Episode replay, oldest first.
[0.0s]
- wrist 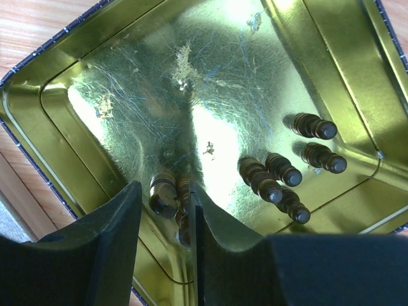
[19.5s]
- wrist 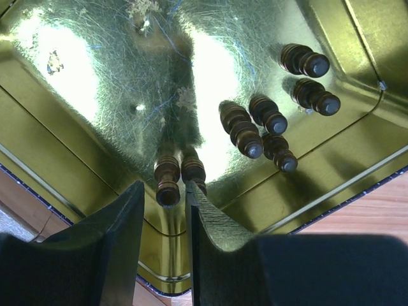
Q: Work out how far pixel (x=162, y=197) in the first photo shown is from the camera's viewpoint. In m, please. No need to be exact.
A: I'd say 0.15 m.
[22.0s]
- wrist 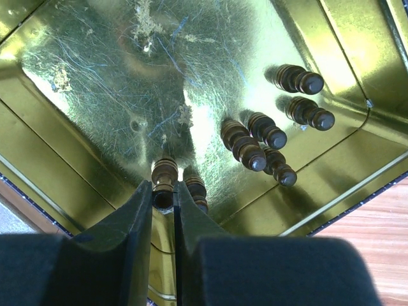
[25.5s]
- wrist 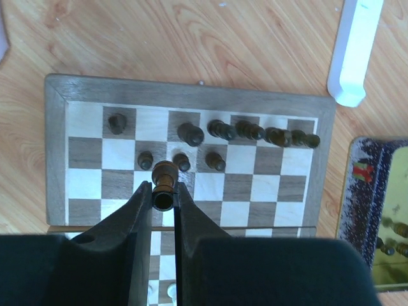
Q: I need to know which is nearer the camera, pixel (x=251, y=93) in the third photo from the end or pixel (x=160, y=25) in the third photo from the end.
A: I'd say pixel (x=160, y=25) in the third photo from the end.
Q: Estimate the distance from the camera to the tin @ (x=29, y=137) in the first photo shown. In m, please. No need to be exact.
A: I'd estimate 0.13 m.
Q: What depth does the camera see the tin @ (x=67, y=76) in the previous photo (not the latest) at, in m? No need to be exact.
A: Looks like 0.15 m.
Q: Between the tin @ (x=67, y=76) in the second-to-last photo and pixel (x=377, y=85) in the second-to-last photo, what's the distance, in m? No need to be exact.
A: ~0.17 m
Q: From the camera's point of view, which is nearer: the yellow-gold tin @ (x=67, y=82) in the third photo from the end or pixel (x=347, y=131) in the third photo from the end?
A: The yellow-gold tin @ (x=67, y=82) in the third photo from the end is nearer the lens.
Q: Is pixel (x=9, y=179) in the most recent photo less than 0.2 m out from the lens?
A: no
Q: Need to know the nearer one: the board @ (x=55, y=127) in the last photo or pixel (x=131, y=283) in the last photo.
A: That would be pixel (x=131, y=283) in the last photo.
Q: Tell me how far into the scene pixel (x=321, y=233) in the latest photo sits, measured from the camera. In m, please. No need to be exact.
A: The camera is 0.36 m from pixel (x=321, y=233) in the latest photo.
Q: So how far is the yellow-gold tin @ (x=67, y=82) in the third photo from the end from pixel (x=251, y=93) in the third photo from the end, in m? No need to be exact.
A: approx 0.10 m
